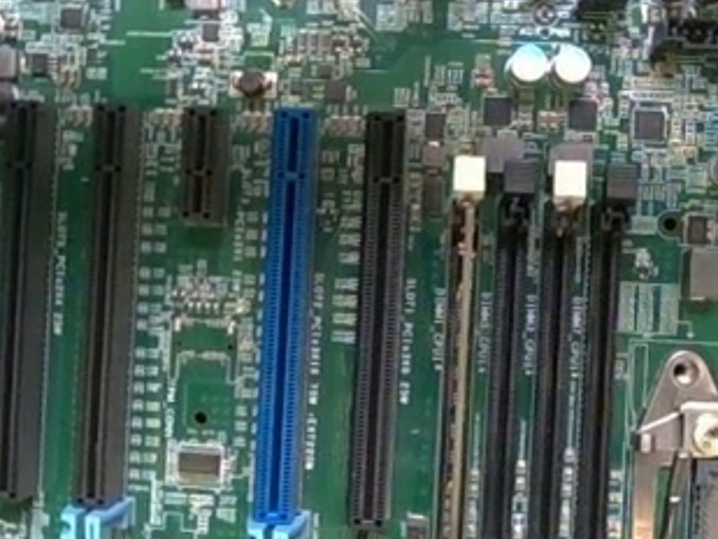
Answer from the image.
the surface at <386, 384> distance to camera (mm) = 205
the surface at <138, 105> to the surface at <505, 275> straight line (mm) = 93
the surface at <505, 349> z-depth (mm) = 203
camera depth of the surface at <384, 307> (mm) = 205
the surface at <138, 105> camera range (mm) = 212
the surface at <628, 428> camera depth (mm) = 202
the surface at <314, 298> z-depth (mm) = 209
